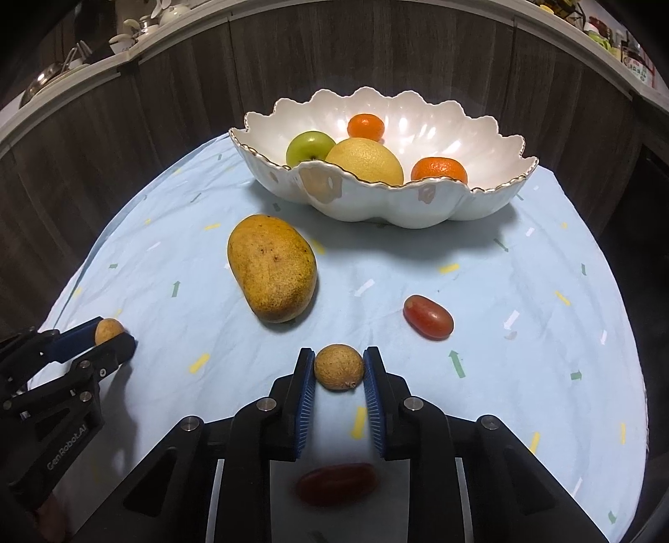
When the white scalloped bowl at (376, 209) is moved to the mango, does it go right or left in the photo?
left
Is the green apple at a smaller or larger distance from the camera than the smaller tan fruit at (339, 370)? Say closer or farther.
farther
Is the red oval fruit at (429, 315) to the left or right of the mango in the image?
right
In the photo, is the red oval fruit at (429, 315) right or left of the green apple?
right
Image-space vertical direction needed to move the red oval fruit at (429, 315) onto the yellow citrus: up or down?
up
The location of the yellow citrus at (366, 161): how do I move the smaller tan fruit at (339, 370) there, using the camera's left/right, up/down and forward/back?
19 mm right, 121 mm up and 51 mm forward
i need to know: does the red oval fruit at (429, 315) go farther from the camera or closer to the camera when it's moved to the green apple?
farther
